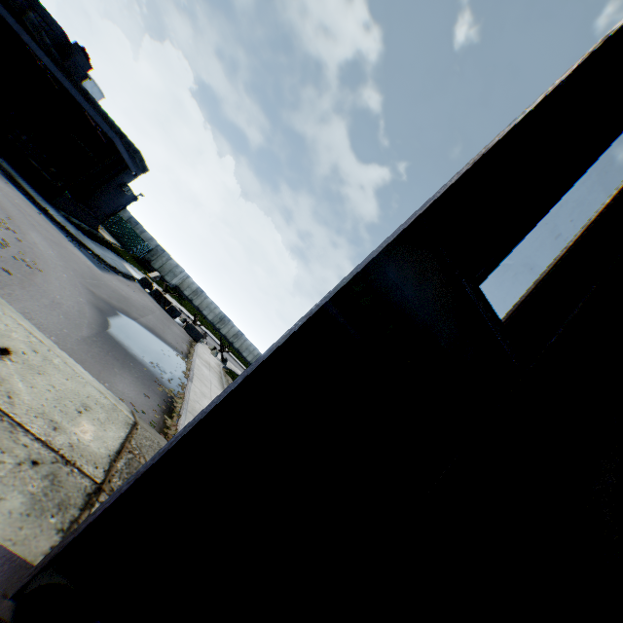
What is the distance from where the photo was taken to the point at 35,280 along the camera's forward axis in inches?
375

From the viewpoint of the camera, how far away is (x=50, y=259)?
40.1ft

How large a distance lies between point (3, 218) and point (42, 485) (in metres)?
12.7

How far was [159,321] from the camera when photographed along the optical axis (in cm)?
2092

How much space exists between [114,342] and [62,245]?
8152 millimetres

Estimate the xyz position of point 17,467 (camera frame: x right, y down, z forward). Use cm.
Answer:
(-321, 171, 340)

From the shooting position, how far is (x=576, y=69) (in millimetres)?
4137

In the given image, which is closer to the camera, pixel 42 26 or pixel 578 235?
pixel 578 235

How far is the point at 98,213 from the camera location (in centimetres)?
2852

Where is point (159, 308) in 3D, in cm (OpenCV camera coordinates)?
(-1245, -28, 2545)

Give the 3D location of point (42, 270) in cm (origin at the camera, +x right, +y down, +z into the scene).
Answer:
(-922, -142, 1067)

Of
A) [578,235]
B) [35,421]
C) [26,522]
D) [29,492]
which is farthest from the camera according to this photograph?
[578,235]

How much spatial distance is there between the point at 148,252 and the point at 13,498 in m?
46.3

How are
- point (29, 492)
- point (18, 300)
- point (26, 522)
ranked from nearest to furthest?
1. point (26, 522)
2. point (29, 492)
3. point (18, 300)

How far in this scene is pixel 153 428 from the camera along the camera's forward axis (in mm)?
8430

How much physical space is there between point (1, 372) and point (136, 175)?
28.8 metres

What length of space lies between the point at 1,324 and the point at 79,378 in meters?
1.46

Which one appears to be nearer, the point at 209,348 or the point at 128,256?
the point at 209,348

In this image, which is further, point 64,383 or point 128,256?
point 128,256

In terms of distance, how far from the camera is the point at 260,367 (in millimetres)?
2979

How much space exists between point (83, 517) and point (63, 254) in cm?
1476

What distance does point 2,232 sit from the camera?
1034 cm

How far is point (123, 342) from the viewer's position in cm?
1181
